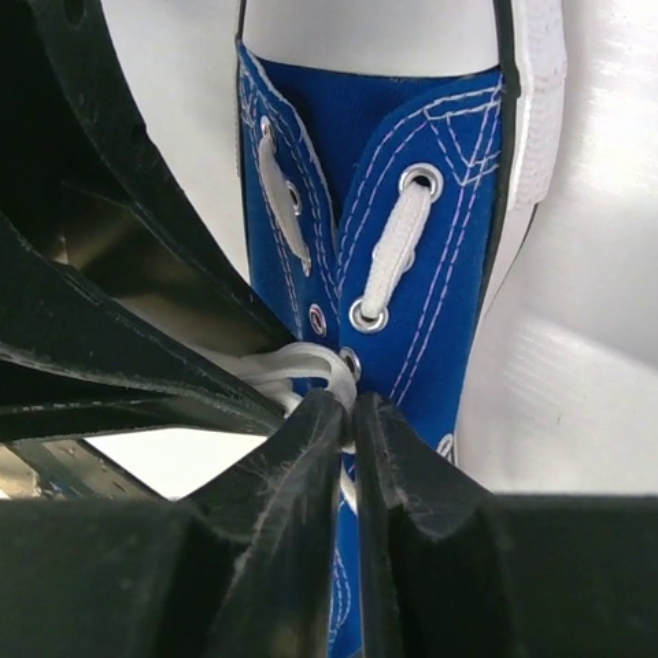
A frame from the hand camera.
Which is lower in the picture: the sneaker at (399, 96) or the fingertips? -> the fingertips
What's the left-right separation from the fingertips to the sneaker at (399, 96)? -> 0.011 m right
